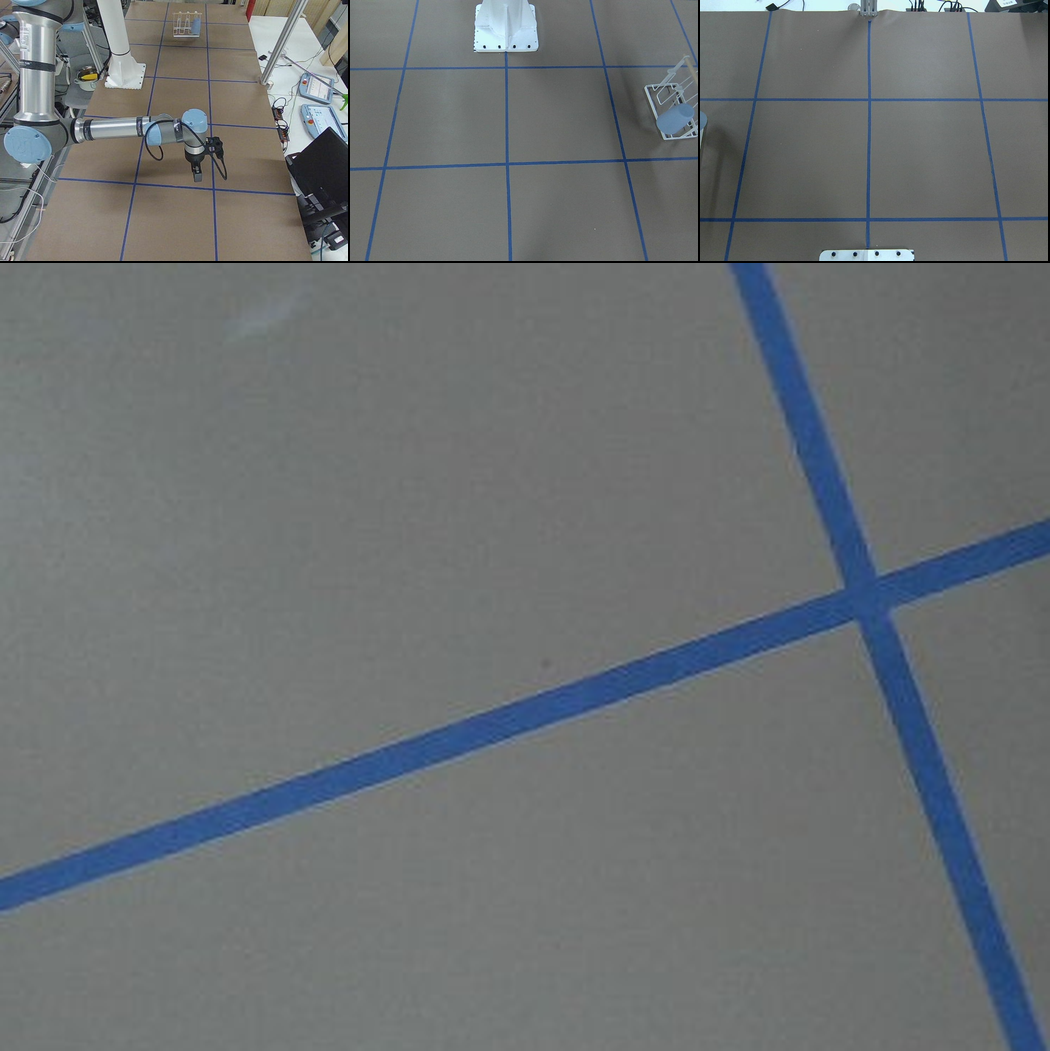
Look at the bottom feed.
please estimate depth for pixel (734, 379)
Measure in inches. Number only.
15.8
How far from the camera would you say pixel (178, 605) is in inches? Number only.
16.8
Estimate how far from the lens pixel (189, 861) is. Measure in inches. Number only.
16.6
